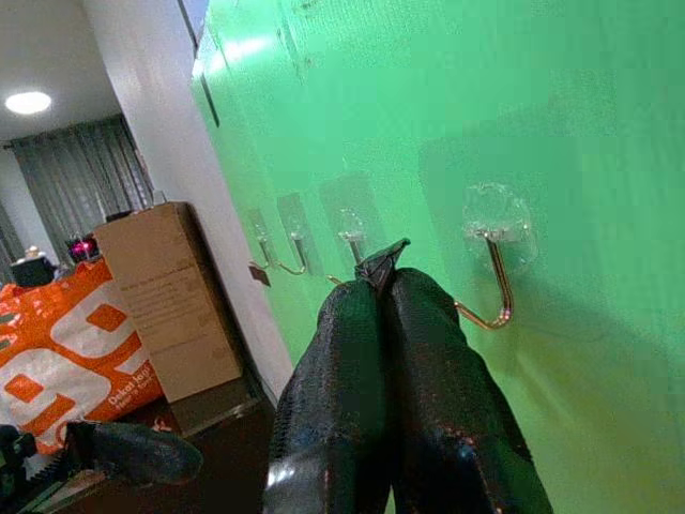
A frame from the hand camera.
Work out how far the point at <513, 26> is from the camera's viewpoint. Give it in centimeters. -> The depth is 9.0 centimeters.
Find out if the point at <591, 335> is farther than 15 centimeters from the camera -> No.
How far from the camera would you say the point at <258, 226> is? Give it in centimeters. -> 37.9 centimeters or so.
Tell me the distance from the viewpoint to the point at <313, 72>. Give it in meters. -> Somewhere near 0.181 meters.
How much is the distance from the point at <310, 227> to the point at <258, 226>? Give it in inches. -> ~5.3 inches
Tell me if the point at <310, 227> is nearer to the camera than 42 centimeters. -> Yes.
